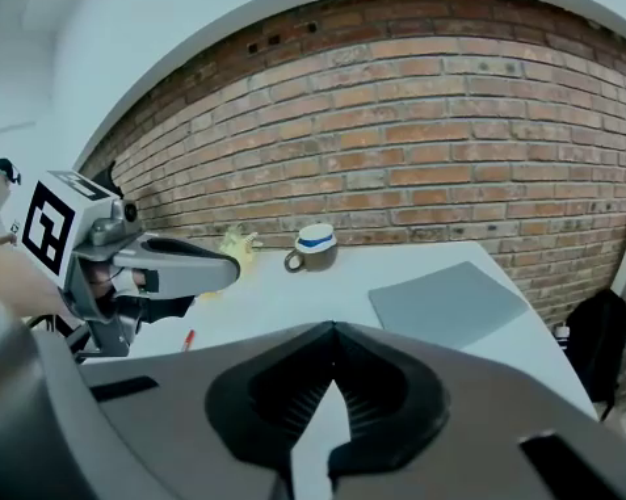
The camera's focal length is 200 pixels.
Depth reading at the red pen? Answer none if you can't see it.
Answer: About 323 mm.
